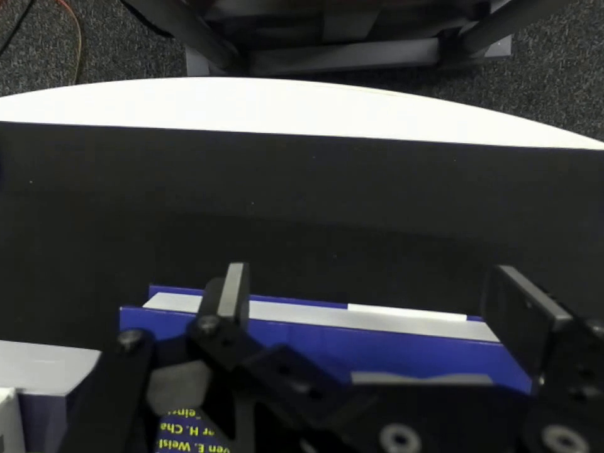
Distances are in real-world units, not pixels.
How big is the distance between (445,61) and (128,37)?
0.64m

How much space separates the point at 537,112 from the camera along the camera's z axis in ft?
2.97

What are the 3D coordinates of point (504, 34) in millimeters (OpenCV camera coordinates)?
(295, -280, 645)

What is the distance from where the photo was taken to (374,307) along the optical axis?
0.22 m

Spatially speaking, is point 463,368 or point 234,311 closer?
point 234,311

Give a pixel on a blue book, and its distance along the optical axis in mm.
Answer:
(362, 352), 189 mm

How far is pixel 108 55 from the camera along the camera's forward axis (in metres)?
0.90

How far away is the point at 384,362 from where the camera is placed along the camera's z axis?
0.19 meters

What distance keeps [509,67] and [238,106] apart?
0.86 meters

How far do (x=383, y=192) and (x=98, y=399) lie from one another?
0.16 metres

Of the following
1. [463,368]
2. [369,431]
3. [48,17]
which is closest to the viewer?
[369,431]

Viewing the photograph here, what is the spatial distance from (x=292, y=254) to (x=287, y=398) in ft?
0.45

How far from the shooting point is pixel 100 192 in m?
0.21

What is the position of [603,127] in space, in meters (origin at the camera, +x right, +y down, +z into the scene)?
(0.612, -0.202, 0.910)

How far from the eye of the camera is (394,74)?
0.89m

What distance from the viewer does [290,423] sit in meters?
0.08

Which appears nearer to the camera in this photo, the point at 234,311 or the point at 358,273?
the point at 234,311

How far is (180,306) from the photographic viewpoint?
199mm
